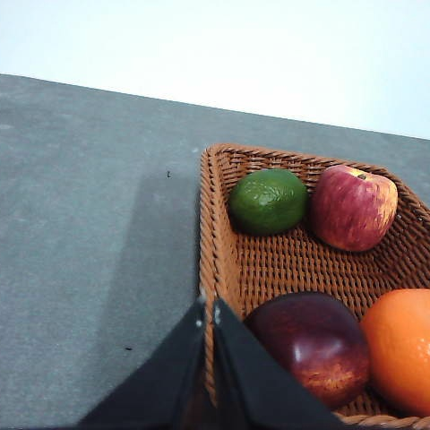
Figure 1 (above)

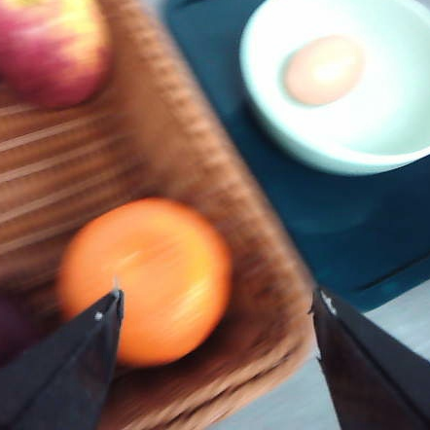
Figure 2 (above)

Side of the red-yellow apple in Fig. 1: right.
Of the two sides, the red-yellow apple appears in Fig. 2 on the left.
